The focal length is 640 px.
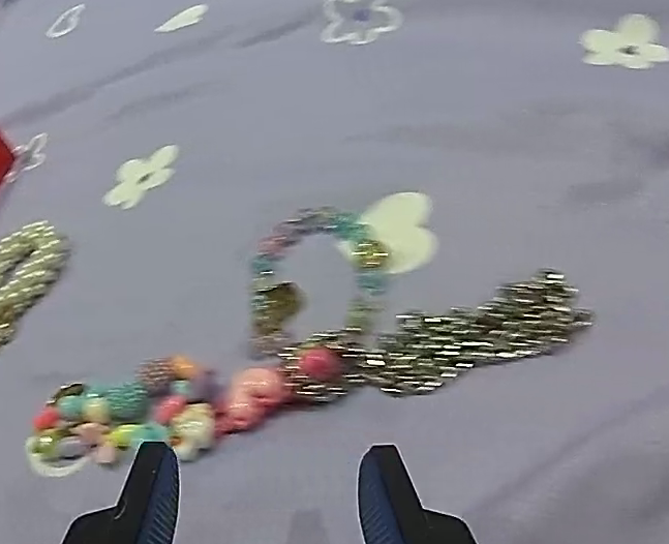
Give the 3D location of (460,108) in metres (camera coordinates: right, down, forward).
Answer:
(0.056, -0.071, 0.268)

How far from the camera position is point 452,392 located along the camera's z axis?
0.608 feet

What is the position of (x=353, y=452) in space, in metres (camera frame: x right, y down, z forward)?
(0.006, 0.052, 0.180)

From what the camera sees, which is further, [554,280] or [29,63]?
[29,63]

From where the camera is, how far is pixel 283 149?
0.290 m

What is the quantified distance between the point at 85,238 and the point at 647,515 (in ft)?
0.905

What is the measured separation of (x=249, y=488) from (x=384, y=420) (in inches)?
1.76

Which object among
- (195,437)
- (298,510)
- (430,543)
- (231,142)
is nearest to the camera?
(430,543)

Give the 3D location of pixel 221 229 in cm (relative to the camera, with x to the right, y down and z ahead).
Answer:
(-4.8, -1.9, 27.1)

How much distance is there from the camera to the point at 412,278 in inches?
8.71

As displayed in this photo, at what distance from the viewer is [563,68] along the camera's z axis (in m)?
0.262

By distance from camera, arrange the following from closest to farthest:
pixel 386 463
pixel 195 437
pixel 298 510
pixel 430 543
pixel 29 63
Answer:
1. pixel 430 543
2. pixel 386 463
3. pixel 298 510
4. pixel 195 437
5. pixel 29 63

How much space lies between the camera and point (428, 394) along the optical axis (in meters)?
0.187

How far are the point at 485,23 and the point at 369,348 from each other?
18.7 centimetres

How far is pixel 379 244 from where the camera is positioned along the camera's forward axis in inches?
9.27

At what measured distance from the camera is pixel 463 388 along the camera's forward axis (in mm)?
185

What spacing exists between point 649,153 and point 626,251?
0.049m

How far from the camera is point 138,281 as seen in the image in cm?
26.6

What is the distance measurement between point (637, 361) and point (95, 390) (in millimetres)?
185

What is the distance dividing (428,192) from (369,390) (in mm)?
87

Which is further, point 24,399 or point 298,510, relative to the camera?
point 24,399

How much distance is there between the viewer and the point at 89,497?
0.628 feet
